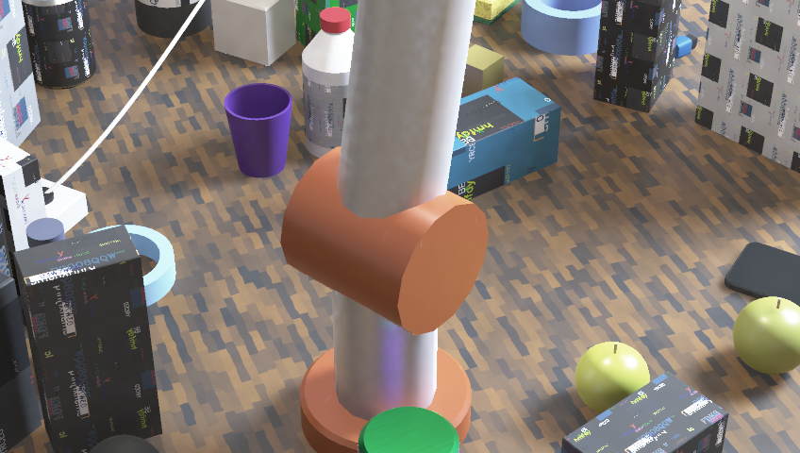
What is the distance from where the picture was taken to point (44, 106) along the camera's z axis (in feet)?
5.58

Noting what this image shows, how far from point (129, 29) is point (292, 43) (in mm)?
196

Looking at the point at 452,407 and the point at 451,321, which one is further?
the point at 451,321

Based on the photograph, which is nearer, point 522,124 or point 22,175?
point 22,175

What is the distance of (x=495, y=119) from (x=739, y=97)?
0.860 feet

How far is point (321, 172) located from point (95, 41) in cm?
70.8

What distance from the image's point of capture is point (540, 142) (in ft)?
5.20

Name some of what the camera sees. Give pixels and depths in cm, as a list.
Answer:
- bottle (326,81): 156.2 cm

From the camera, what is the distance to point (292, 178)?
1.59 m

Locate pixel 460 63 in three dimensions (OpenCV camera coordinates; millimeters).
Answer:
(43, -115, 1111)

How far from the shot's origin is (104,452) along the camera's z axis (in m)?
1.20

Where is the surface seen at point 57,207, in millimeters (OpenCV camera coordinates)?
(-328, -19, 1506)

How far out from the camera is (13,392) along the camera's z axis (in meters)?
1.26

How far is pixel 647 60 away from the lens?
5.427 feet

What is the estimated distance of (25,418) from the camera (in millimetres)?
1289

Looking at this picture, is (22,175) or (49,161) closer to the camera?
(22,175)

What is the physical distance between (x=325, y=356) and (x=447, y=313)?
0.538 feet

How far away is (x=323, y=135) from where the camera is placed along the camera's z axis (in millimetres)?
1603
